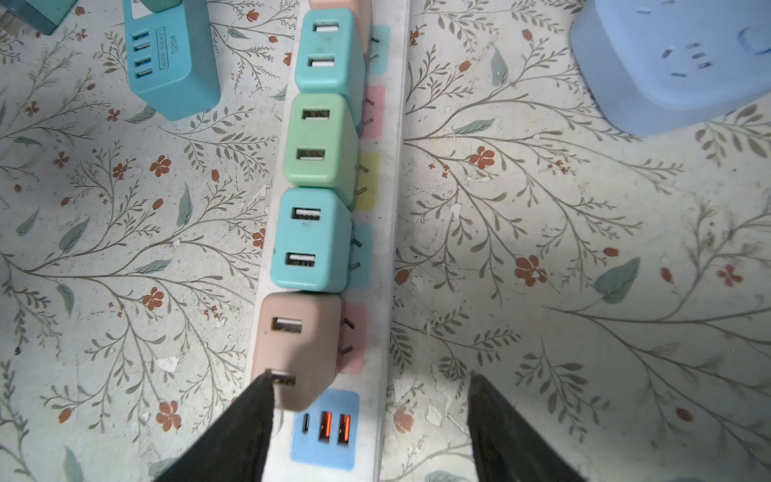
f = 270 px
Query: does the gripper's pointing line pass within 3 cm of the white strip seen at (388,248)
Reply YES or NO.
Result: YES
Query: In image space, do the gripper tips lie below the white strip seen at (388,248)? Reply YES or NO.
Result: YES
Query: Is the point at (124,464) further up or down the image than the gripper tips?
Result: down
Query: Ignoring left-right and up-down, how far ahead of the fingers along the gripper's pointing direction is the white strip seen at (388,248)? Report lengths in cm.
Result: 7.1
